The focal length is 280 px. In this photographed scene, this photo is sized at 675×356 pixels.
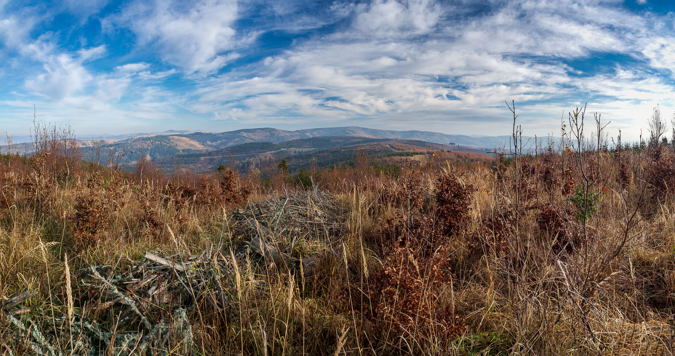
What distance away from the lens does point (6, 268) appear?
283 cm

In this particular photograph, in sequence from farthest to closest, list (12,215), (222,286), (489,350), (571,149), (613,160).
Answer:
(613,160)
(12,215)
(571,149)
(222,286)
(489,350)

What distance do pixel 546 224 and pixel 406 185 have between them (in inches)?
76.9

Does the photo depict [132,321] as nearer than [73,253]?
Yes

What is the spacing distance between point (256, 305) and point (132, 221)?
3.71 m

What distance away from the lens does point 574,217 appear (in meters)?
3.65

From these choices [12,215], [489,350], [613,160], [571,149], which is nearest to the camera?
[489,350]

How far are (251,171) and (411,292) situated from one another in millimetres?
15915

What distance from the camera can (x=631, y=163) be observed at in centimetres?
661

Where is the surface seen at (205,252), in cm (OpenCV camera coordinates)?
(-153, 86, 319)

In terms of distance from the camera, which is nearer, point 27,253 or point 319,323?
point 319,323

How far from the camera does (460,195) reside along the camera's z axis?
12.0 ft

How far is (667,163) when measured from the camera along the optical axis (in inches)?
230

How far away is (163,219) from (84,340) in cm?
292

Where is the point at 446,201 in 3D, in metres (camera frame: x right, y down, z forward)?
(1.45, 0.32, 3.69)

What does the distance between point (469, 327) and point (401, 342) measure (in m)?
0.73

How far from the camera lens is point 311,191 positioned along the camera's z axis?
653 cm

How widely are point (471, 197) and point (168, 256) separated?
4.13 m

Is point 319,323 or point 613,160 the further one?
point 613,160

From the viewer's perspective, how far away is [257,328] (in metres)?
2.16

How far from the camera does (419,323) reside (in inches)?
73.9

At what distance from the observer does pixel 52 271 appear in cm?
278

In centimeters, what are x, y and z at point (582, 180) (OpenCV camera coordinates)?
(204, 2, 229)
